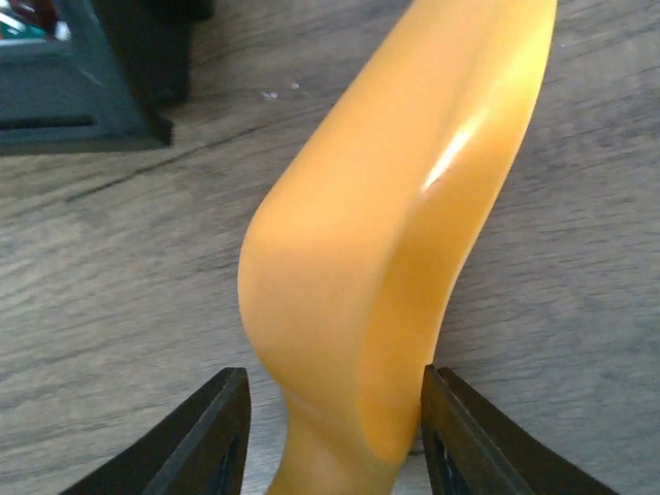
I need the actual distance from the spot at (293, 22) to the spot at (208, 218), not the on-screen one.
A. 16mm B. 71mm C. 43mm D. 26mm

B

How far do you reckon the spot at (420, 215) is from the spot at (561, 399)?
A. 38mm B. 105mm C. 23mm D. 63mm

D

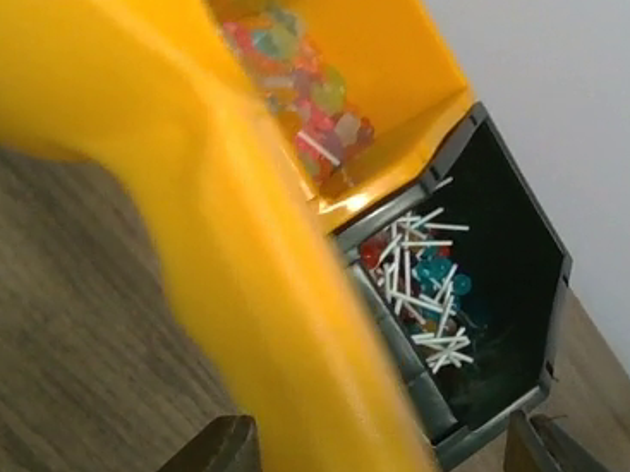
I need the actual distance from the spot at (337, 388) to the spot at (586, 296), not the on-screen one.
A. 669mm B. 2971mm C. 1410mm D. 318mm

A

How far do you reckon the spot at (466, 119) is from the spot at (483, 23)?
A. 151mm B. 258mm C. 52mm D. 89mm

B

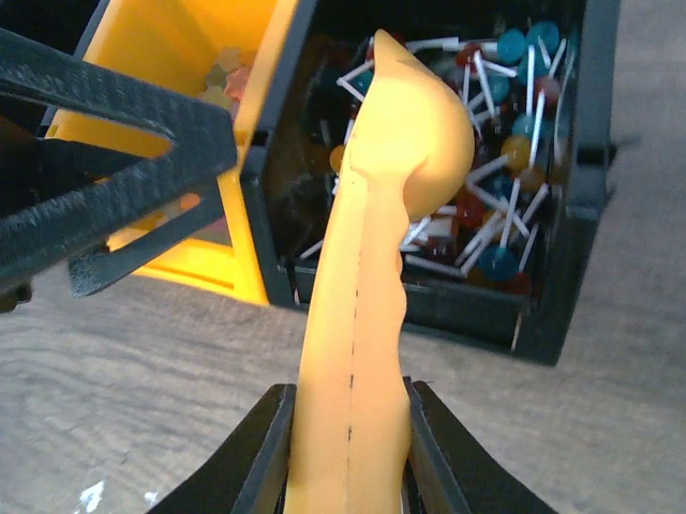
I need the actual distance from the spot at (600, 434) to the spot at (470, 81), not the on-screen one.
A. 171mm B. 366mm

A

How far do you reckon the spot at (121, 16) is from the spot at (243, 49)?
A. 155mm B. 743mm C. 339mm D. 71mm

D

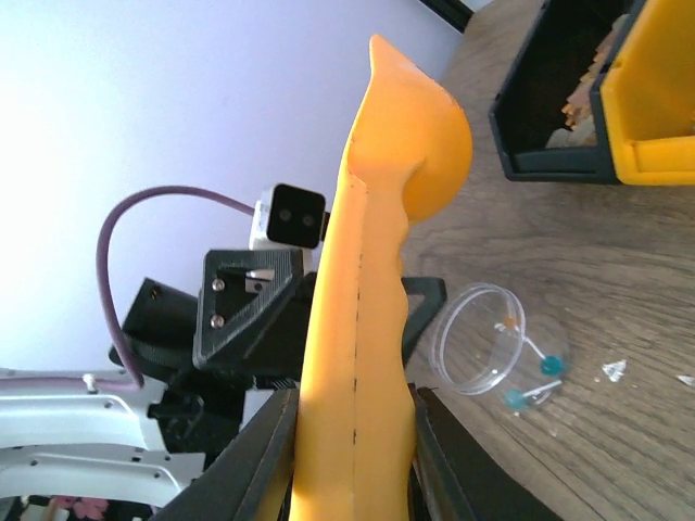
I need the actual distance from the spot at (397, 249) to the spot at (662, 383), not the on-screen one.
A. 225mm B. 90mm C. 142mm

A

How far do you reckon the spot at (649, 81) is from the spot at (383, 143)?
A. 515mm B. 237mm

B

